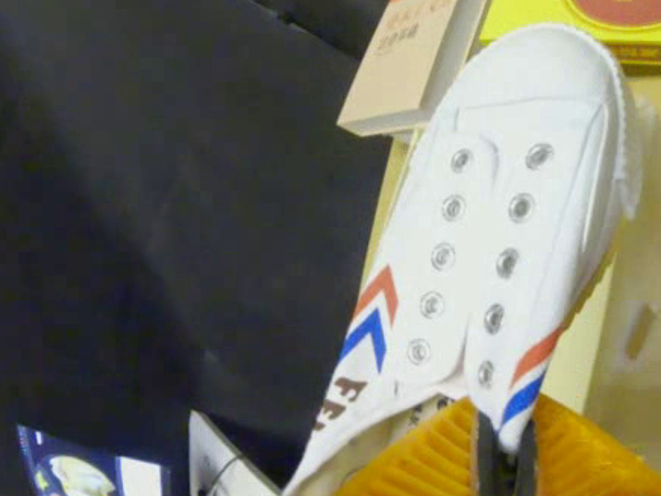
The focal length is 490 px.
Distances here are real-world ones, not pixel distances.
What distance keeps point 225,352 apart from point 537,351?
34.77 inches

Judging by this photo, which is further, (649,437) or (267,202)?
(267,202)

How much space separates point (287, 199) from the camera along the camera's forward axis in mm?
933

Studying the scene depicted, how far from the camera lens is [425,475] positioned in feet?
0.338

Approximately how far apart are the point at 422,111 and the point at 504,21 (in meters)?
0.124

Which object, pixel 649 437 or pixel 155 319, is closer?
pixel 649 437

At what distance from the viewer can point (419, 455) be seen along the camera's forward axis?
0.111m

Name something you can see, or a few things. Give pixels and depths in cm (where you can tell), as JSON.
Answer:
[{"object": "beige book", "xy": [420, 38], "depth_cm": 46.9}, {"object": "white canvas shoe", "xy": [504, 228]}]

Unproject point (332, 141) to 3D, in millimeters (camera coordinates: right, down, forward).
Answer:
(-1, -235, 947)

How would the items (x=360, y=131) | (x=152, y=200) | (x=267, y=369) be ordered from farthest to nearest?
(x=267, y=369) → (x=152, y=200) → (x=360, y=131)

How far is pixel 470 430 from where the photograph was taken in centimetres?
11.9

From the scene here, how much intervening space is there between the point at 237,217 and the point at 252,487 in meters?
0.535

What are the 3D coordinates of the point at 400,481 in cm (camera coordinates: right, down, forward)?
(1.0, 6.2, 10.1)

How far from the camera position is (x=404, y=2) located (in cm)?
54.0

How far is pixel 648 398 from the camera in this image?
22.3 cm

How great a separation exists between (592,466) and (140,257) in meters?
0.848

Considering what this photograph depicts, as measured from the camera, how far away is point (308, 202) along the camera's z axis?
95.0 cm

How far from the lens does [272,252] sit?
937 millimetres
